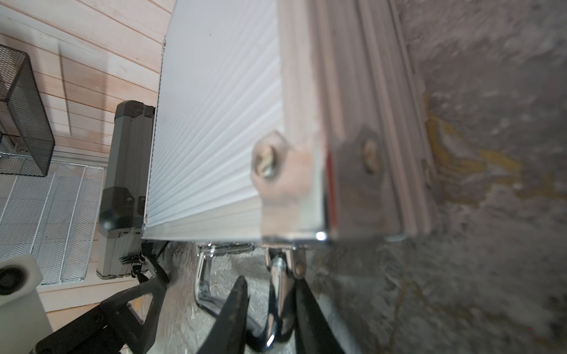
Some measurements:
In this image, the depth of pixel column 401, row 18 is roughly 84 mm.
In this image, the depth of pixel column 128, row 134 is roughly 305 mm.
In this image, the depth of pixel column 138, row 313 is roughly 213 mm.
In this image, the depth of pixel column 58, row 136 is roughly 628 mm.
In this image, the depth of pixel column 420, row 252 is roughly 70 mm.
In this image, the depth of pixel column 79, row 57 is roughly 433 mm.
Looking through the camera, pixel column 143, row 117 is about 331 mm away.
